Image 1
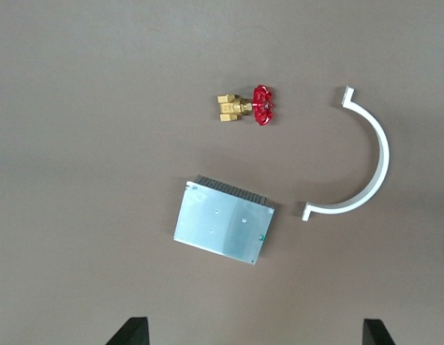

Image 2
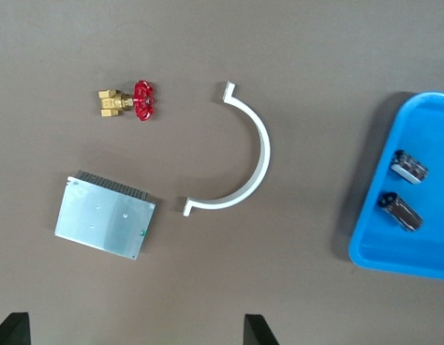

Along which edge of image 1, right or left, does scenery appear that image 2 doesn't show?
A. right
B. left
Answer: B
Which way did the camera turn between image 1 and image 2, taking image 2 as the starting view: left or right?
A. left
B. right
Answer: A
